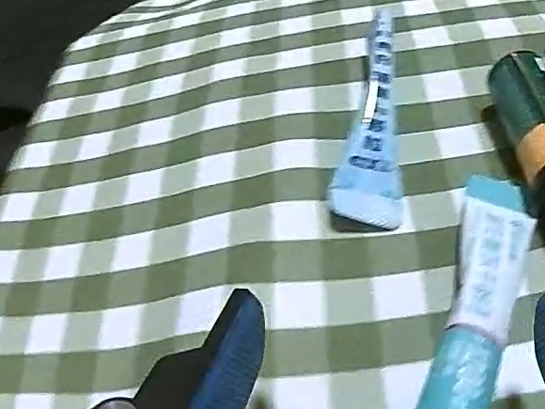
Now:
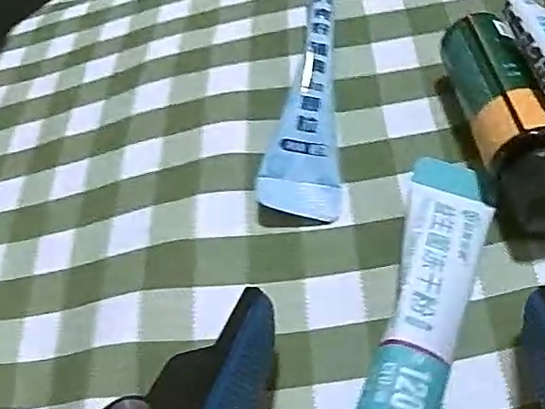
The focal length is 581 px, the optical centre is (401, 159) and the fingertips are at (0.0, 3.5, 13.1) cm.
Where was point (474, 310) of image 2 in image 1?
[519, 304]
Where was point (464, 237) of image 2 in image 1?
[512, 242]
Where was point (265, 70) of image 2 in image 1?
[328, 94]
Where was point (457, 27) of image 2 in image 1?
[503, 62]
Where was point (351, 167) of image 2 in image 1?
[411, 183]
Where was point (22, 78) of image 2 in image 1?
[86, 91]
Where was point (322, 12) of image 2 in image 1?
[383, 45]
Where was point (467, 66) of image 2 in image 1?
[513, 96]
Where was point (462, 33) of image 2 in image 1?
[508, 67]
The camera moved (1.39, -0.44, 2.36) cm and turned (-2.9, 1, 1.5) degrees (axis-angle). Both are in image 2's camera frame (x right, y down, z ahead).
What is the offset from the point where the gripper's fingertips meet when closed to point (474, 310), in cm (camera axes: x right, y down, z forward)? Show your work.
Match in image 1: (519, 304)
Lens distortion: small
With the camera's turn undone = (519, 304) rotated by (2.9, -1, -1.5) degrees = (511, 270)
Disparity in y = 270 - 310 = -40 px
Pixels from centre = 270 - 159 = 111 px
Depth = (focal length · move down - pixels from centre · move ahead) / disparity = (581 · (-0.44) - 111 · 2.36) / (-40) = (-255.64 - 261.96) / (-40) = -517.6 / (-40) = 12.9 cm
Right of the camera ≈ 1.7 cm
Down from the camera ≈ 3.5 cm
Offset = (right, down, depth) - fingertips = (1.7, 3.5, 12.9) - (0.0, 3.5, 13.1) = (1.7, 0.0, -0.2) cm
Between the fingers? yes
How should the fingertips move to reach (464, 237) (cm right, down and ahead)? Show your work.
Match in image 1: (512, 242)
Lens distortion: small
With the camera's turn undone = (512, 242) rotated by (2.9, -1, -1.5) degrees = (503, 209)
Disparity in x = 503 - 464 = 39 px
Pixels from centre = 503 - 401 = 102 px
Depth = (focal length · move right - pixels from centre · move ahead) / disparity = (581 · 1.39 - 102 · 2.36) / 39 = (807.59 - 240.72) / 39 = 566.87 / 39 = 14.5 cm
Right of the camera = (x - centre x) · depth / focal length = (464 - 401) · 14.5 / 581 = 1.6 cm
Down from the camera = (y - centre y) · depth / focal length = (237 - 159) · 14.5 / 581 = 1.9 cm
Offset = (right, down, depth) - fingertips = (1.6, 1.9, 14.5) - (0.0, 3.5, 13.1) = (1.6, -1.6, 1.4) cm
Between the fingers? no
